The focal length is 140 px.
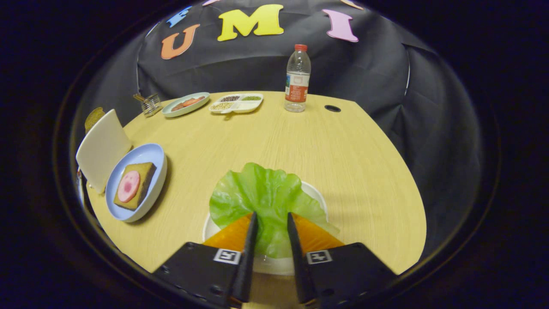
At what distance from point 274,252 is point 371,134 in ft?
1.227

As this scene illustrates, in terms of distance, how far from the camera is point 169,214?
0.130 metres

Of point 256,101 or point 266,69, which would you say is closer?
point 256,101

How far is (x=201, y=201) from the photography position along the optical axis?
157mm

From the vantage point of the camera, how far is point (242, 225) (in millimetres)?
108

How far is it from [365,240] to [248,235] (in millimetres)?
147

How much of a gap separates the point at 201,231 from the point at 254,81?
699mm

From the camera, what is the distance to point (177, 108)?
1.239ft

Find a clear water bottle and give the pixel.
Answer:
(297, 78)

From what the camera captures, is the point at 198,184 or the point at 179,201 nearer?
the point at 179,201

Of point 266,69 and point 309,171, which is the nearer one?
point 309,171

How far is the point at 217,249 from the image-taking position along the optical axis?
0.199 ft

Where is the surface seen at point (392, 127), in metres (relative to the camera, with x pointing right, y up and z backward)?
(0.676, 0.206, -0.587)

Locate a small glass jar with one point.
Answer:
[150,104]

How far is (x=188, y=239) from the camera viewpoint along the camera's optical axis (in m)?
0.111

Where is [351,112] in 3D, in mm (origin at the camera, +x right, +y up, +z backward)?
(247, 176, -397)

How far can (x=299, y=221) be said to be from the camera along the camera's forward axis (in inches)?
4.62

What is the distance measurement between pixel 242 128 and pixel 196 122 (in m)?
0.153

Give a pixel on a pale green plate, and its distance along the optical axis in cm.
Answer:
[185,104], 38.6 cm

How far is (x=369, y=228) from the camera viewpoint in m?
0.129

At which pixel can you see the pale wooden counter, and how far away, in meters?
(300,141), 0.267 meters
